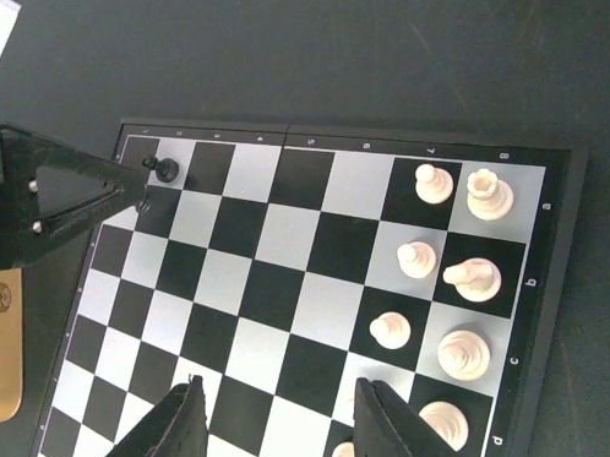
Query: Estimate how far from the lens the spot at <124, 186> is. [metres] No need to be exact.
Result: It's about 0.26 metres away.
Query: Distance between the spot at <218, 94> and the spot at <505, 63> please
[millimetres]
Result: 171 millimetres
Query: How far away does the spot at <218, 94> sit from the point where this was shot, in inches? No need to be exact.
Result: Maybe 12 inches.
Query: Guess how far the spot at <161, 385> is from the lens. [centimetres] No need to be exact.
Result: That's 26 centimetres.
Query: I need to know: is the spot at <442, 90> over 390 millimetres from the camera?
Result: no
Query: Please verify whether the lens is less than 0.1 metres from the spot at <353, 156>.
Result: no
